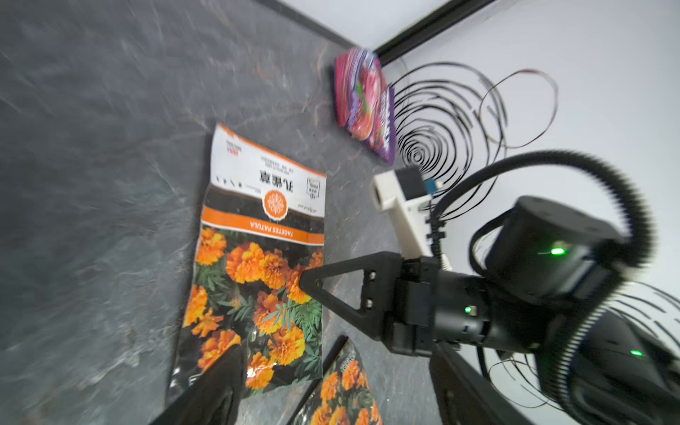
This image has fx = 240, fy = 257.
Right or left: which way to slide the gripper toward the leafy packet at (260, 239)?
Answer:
left
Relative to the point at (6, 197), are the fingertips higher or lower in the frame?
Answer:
lower
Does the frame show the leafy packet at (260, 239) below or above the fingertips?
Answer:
above
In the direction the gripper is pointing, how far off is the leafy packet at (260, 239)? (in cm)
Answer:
9.9 cm
